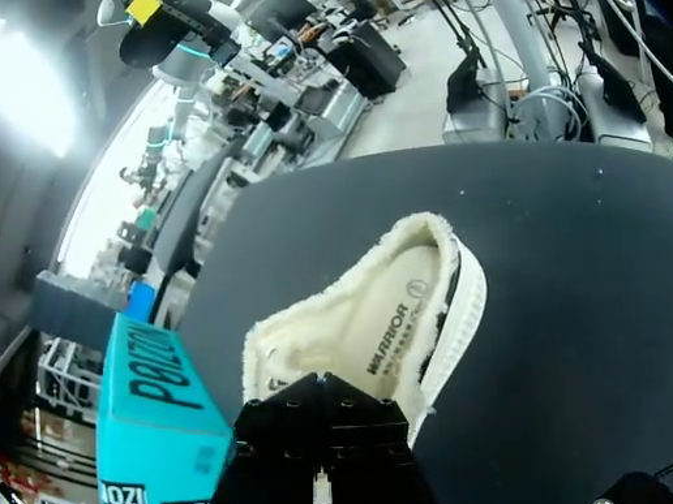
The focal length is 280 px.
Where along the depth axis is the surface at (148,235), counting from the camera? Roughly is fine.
Somewhere near 395 cm.
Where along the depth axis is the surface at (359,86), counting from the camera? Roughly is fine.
Somewhere near 192 cm.
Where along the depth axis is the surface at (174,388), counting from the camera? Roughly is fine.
Somewhere near 29 cm.
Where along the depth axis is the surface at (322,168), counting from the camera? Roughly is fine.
Somewhere near 40 cm.
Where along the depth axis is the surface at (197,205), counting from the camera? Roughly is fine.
Somewhere near 110 cm.
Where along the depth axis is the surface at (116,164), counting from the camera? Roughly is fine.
Somewhere near 354 cm.
